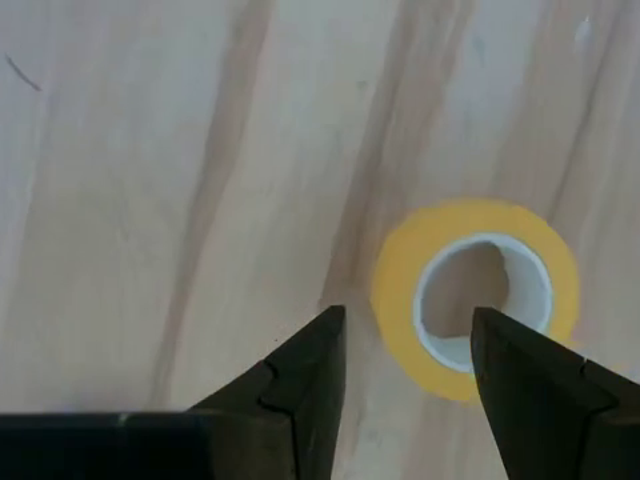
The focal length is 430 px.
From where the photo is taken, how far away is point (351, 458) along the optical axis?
15.3 cm

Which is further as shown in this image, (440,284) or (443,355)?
(440,284)

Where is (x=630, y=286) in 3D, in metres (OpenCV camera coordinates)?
(0.114, 0.017, 0.147)

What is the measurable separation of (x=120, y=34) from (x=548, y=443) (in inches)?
5.91

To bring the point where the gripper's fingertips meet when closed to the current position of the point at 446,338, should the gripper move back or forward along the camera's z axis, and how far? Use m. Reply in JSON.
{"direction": "forward", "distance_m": 0.038}

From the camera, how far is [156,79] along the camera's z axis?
136 millimetres

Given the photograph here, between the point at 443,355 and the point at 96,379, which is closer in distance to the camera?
the point at 443,355

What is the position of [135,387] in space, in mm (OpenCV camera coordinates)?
(-60, 48, 148)

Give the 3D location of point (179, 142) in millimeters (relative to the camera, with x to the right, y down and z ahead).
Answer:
(-43, -30, 138)

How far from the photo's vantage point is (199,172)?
0.457ft

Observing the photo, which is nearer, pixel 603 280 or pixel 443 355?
pixel 443 355

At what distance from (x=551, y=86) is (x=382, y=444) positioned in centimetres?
13.8

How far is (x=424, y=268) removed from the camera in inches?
4.72

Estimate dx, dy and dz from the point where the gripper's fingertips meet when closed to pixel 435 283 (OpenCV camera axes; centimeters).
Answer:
(1.8, -0.5, 3.8)

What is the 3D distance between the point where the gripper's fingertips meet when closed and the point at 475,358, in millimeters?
19

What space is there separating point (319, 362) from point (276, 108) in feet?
0.291

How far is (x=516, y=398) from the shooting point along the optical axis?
0.251 ft

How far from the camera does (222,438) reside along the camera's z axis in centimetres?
3.9

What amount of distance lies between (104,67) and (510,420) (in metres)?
0.143

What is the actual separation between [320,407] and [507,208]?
7.9 cm

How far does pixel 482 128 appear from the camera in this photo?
13.9 cm

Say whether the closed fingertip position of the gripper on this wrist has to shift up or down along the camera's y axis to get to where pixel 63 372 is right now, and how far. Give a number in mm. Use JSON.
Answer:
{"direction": "down", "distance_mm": 22}

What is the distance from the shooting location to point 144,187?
0.140m

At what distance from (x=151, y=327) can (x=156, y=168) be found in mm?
51

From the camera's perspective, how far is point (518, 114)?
0.454 feet
